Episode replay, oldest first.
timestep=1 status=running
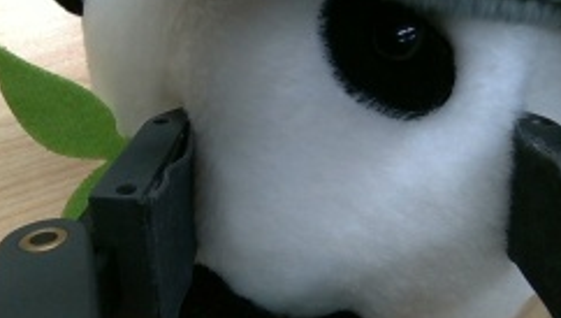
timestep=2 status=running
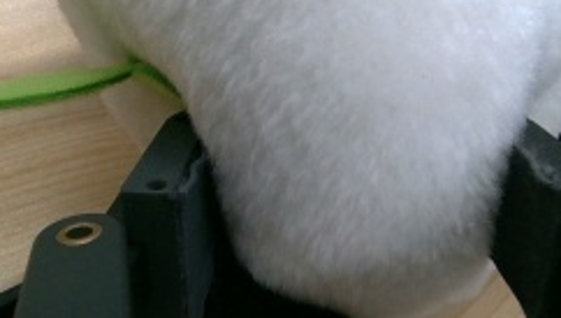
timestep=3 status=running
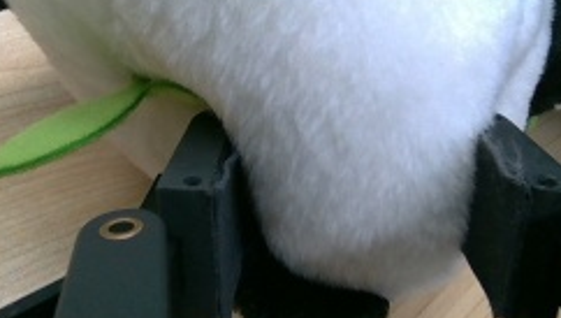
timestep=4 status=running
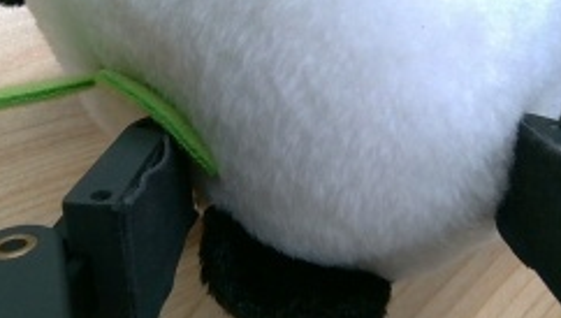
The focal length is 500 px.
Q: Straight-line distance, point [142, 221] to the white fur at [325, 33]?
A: Straight-line distance, point [142, 221] to the white fur at [325, 33]: 0.039 meters.
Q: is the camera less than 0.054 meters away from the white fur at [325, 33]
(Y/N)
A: N
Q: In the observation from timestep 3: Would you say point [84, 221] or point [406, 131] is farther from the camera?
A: Looking at point [84, 221] and point [406, 131], the one further back is point [84, 221].
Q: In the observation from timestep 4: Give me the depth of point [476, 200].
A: The camera depth at point [476, 200] is 0.089 meters.
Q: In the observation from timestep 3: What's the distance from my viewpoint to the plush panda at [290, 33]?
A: The plush panda at [290, 33] has a depth from the camera of 0.079 meters.
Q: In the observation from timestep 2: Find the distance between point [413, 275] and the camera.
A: Relative to the camera, point [413, 275] sits at a depth of 0.082 meters.
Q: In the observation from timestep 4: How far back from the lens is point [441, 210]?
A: Relative to the camera, point [441, 210] sits at a depth of 0.086 meters.
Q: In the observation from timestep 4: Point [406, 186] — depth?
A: The z-distance from the camera to point [406, 186] is 0.083 meters.
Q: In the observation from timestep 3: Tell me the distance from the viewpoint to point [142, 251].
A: The camera is separated from point [142, 251] by 0.067 meters.
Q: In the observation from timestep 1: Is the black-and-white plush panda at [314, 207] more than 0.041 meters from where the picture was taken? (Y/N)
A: Y
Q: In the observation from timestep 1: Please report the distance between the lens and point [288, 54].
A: Point [288, 54] has a depth from the camera of 0.095 meters.
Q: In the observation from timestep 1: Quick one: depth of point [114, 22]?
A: The camera is separated from point [114, 22] by 0.123 meters.
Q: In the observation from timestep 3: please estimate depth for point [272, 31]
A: Point [272, 31] appears at a camera distance of 0.080 meters.
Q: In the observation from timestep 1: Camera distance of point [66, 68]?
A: The camera sees point [66, 68] at a depth of 0.182 meters.
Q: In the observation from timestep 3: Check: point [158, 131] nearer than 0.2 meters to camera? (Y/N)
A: Y
